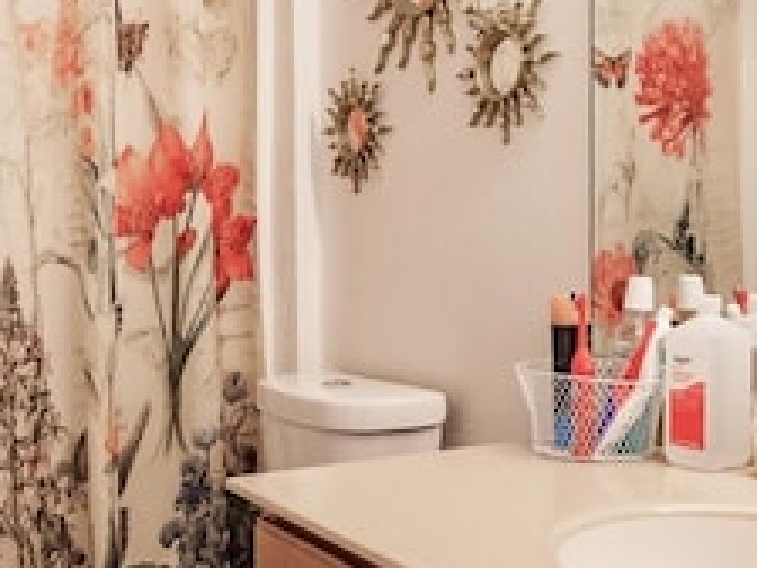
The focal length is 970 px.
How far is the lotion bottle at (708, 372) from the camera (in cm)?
114.8
